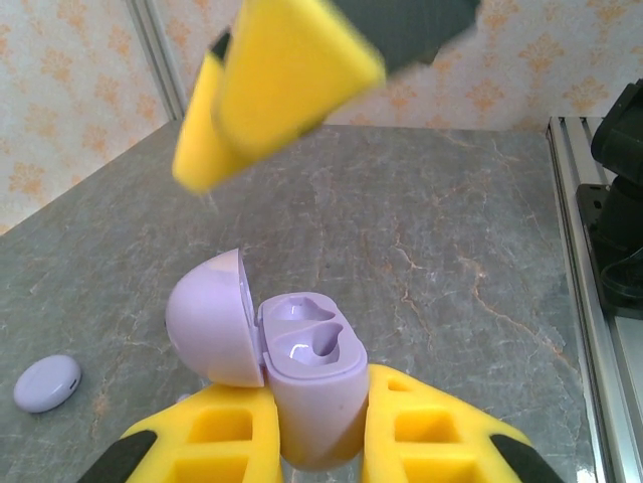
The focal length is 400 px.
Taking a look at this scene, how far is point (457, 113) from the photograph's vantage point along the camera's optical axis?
26.55 inches

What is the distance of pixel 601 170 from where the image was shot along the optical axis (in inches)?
19.57

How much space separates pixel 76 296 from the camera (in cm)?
43.0

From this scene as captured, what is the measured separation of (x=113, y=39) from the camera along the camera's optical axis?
0.71m

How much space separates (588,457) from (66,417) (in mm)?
383

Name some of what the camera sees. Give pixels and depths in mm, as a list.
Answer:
- lilac charging case [313, 374]: 70 mm

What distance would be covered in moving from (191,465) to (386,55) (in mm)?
88

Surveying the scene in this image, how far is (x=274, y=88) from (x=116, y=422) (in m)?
0.32

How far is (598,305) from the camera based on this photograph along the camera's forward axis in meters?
0.34

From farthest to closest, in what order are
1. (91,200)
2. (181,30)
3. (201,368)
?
1. (181,30)
2. (91,200)
3. (201,368)

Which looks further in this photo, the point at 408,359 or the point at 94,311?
the point at 94,311

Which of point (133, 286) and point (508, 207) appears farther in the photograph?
point (508, 207)

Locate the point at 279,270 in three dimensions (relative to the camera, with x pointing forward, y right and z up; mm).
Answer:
(425, -39, -30)

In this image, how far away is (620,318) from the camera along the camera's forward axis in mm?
330

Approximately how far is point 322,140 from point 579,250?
411mm

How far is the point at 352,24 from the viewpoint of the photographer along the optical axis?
85mm

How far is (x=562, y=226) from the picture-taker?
0.42 m

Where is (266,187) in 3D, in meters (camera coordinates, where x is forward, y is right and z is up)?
(0.563, -0.071, 0.078)
